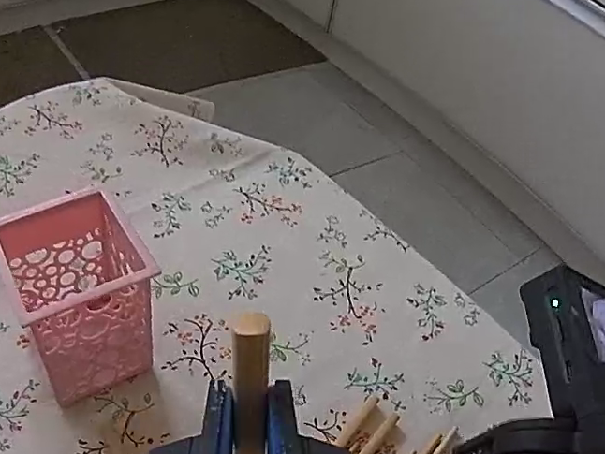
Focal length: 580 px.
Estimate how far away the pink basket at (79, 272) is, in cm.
35.2
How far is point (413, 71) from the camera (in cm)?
96.9
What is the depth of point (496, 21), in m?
0.78
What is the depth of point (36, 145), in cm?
48.4
